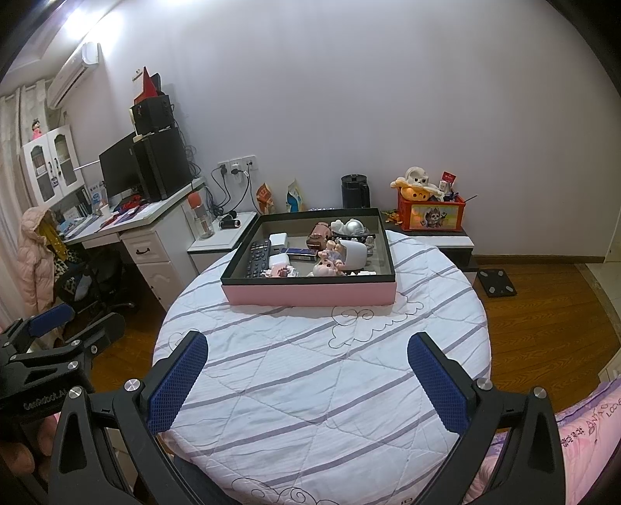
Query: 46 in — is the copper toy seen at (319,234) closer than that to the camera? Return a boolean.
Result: True
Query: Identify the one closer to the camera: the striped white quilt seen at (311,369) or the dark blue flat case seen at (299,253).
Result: The striped white quilt
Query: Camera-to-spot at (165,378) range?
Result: 2.7 in
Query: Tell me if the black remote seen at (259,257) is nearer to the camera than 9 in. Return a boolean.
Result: False
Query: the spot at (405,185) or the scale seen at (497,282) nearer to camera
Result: The spot at (405,185)
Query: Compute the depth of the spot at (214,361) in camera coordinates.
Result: 12.4 in
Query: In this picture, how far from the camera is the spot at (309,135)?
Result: 43.7 in
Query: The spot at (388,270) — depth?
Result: 14.8 in
